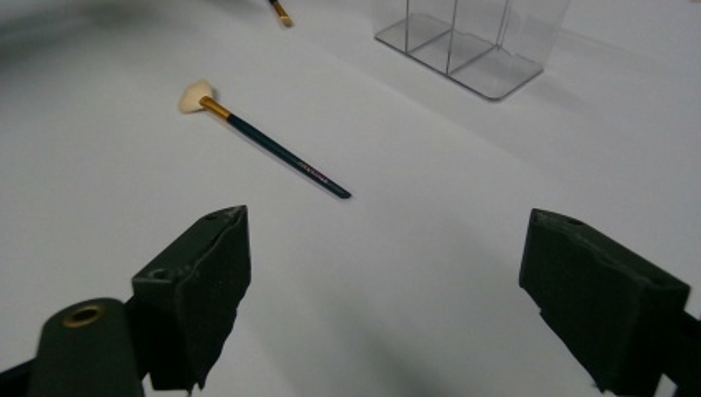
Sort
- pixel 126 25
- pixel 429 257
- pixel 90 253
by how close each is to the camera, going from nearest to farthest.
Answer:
1. pixel 429 257
2. pixel 90 253
3. pixel 126 25

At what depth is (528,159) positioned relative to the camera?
20.3 cm

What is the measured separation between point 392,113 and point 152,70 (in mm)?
213

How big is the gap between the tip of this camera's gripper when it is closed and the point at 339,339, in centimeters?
6.8

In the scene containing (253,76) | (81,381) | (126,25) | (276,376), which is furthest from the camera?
(126,25)

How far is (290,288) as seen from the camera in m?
0.171

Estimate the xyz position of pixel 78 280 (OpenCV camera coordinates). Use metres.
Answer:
(-0.141, 0.042, 0.186)

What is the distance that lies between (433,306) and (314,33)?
10.04 inches

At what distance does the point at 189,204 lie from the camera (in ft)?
0.686

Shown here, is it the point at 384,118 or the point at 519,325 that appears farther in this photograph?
the point at 384,118

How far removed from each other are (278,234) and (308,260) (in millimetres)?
23

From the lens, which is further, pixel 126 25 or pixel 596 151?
pixel 126 25

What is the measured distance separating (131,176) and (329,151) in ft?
0.421

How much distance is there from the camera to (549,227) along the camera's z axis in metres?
0.087

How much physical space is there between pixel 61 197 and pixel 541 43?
0.316 meters

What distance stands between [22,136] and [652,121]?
0.426 meters

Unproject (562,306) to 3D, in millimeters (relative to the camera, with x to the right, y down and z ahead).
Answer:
(50, 25, 83)

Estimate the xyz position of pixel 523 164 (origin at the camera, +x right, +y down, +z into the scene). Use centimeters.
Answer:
(9.8, -2.0, 20.1)

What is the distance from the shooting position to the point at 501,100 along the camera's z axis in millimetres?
235

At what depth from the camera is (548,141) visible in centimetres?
20.9

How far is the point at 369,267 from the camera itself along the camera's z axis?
0.567 feet

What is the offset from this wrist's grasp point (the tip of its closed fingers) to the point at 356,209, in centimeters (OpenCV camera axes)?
(-0.5, -0.3, 8.2)

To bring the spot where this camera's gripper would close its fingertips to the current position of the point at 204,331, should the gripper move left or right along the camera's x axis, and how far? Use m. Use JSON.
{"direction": "left", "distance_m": 0.037}

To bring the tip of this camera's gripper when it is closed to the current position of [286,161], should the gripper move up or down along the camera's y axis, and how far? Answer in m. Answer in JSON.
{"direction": "up", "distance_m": 0.032}

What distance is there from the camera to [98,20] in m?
0.374

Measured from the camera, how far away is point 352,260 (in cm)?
17.6

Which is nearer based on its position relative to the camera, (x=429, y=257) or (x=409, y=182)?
(x=429, y=257)
